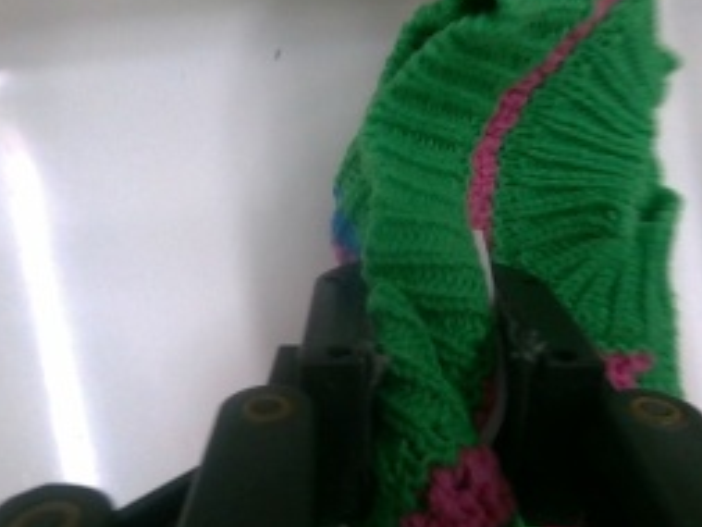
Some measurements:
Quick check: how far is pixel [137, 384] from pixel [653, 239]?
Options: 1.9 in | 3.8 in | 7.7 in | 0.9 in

3.8 in

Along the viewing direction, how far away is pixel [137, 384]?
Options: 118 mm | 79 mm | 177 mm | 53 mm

118 mm

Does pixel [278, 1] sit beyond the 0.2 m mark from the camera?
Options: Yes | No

No

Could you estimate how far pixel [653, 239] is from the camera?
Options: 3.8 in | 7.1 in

3.8 in

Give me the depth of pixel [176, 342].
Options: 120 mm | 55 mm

120 mm

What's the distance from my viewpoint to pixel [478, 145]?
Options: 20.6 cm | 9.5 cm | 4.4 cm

9.5 cm

